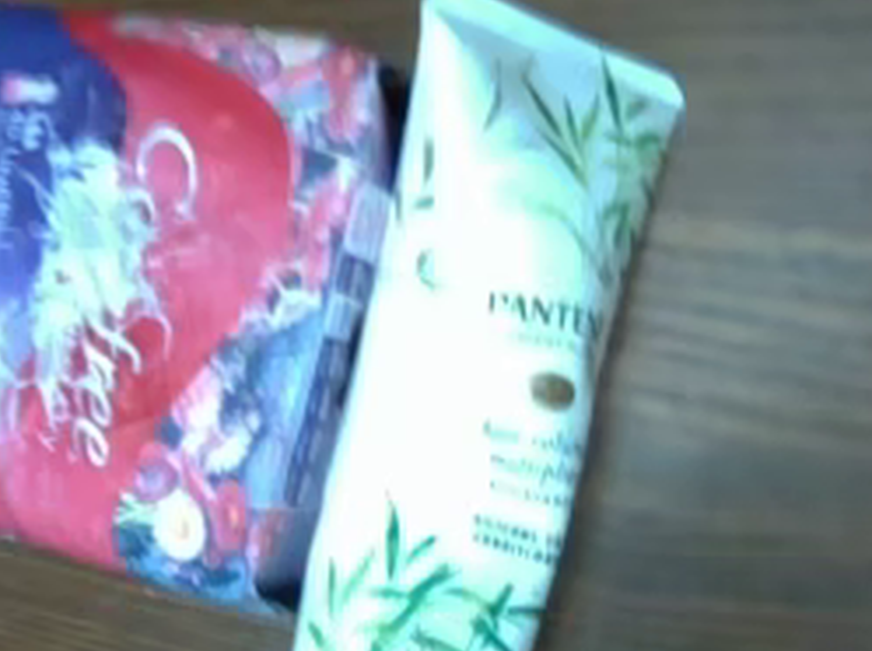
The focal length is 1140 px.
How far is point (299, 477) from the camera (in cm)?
25.2
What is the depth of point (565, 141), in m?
0.253
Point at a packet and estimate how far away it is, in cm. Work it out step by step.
Location: (113, 376)
Edge pixels: (67, 554), (197, 23)
Apparent span = sqrt((197 - 67)^2 + (554 - 23)^2) = 547 px
True span: about 12.8 cm
Depth = focal length * true span / apparent span = 1140 * 12.8 / 547 = 26.7 cm
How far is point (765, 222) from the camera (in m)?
0.275
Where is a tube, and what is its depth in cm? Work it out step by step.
Location: (541, 124)
Edge pixels: (338, 449), (572, 497)
Apparent span = sqrt((572 - 338)^2 + (497 - 449)^2) = 239 px
True span: about 5.2 cm
Depth = focal length * true span / apparent span = 1140 * 5.2 / 239 = 24.8 cm
